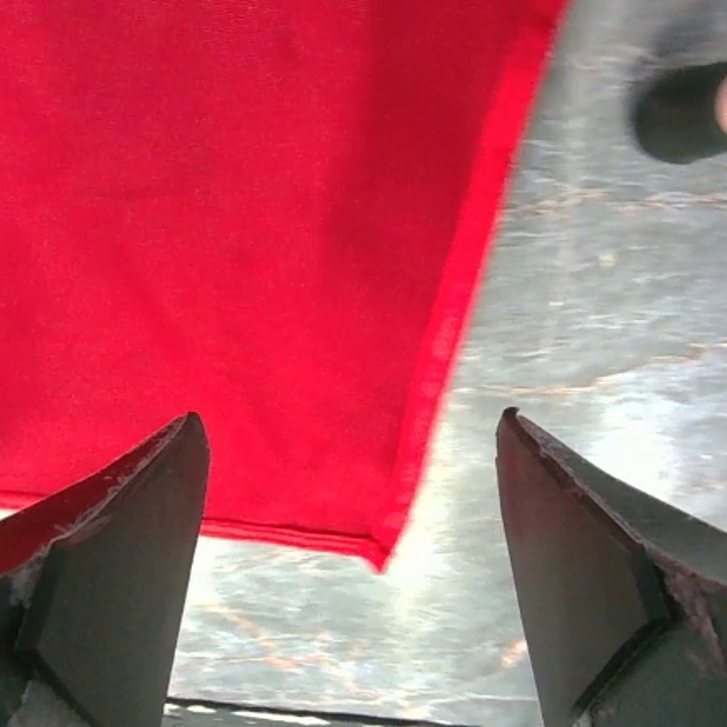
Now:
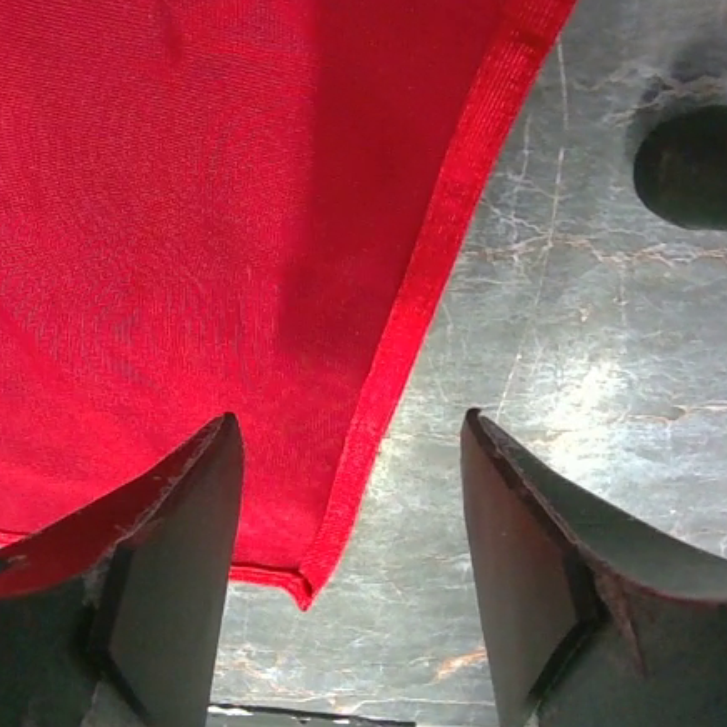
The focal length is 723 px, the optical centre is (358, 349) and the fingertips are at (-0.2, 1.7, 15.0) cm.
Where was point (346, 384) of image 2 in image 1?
[410, 339]
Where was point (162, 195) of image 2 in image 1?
[272, 175]
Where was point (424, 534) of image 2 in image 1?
[485, 494]
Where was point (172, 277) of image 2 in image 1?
[277, 247]
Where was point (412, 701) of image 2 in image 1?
[481, 698]
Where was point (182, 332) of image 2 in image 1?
[282, 298]
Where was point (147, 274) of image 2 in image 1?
[258, 245]
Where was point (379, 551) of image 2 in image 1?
[445, 515]
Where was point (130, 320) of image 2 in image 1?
[243, 290]
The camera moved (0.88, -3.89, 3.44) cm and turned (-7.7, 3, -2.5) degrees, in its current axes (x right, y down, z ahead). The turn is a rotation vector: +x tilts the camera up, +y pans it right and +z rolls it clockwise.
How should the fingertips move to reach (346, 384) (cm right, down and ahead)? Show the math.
Match in image 1: (410, 339)
Lens distortion: small
Corrected for the turn = (410, 339) rotated by (7.7, -3, 2.5) degrees = (375, 243)
Disparity in y = 243 - 384 = -141 px
Pixels from centre = 243 - 349 = -106 px
Depth = (focal length * move down - pixels from centre * move ahead) / disparity = (723 * (-3.89) - (-106) * 3.44) / (-141) = (-2812.47 - (-364.64)) / (-141) = -2447.83 / (-141) = 17.4 cm
Right of the camera = (x - centre x) * depth / focal length = (346 - 358) * 17.4 / 723 = -0.3 cm
Down from the camera = (y - centre y) * depth / focal length = (384 - 349) * 17.4 / 723 = 0.8 cm
Offset = (right, down, depth) - fingertips = (-0.3, 0.8, 17.4) - (-0.2, 1.7, 15.0) = (-0.1, -0.9, 2.4) cm
Is that point where the fingertips would close? no
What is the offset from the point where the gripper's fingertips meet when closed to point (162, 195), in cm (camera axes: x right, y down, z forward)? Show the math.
Match in image 1: (272, 175)
Lens distortion: small
Corrected for the turn = (272, 175) rotated by (7.7, -3, 2.5) degrees = (239, 62)
Disparity in y = 62 - 195 = -133 px
Pixels from centre = 62 - 349 = -287 px
Depth = (focal length * move down - pixels from centre * move ahead) / disparity = (723 * (-3.89) - (-287) * 3.44) / (-133) = (-2812.47 - (-987.28)) / (-133) = -1825.19 / (-133) = 13.7 cm
Right of the camera = (x - centre x) * depth / focal length = (162 - 358) * 13.7 / 723 = -3.7 cm
Down from the camera = (y - centre y) * depth / focal length = (195 - 349) * 13.7 / 723 = -2.9 cm
Offset = (right, down, depth) - fingertips = (-3.7, -2.9, 13.7) - (-0.2, 1.7, 15.0) = (-3.5, -4.6, -1.3) cm
Is that point where the fingertips would close? no
